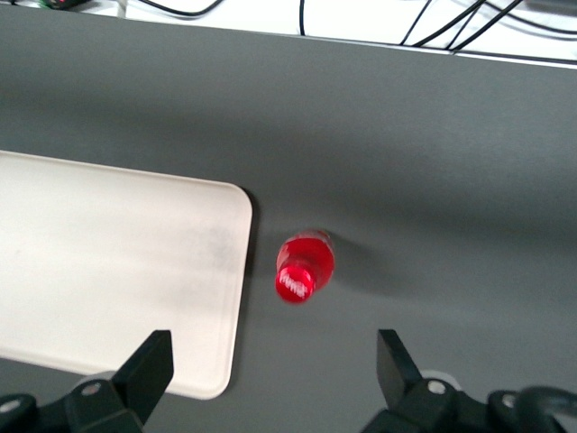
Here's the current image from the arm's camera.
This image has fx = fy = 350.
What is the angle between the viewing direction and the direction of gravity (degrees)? 6 deg
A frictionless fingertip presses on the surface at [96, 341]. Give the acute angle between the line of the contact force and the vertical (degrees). 0 deg
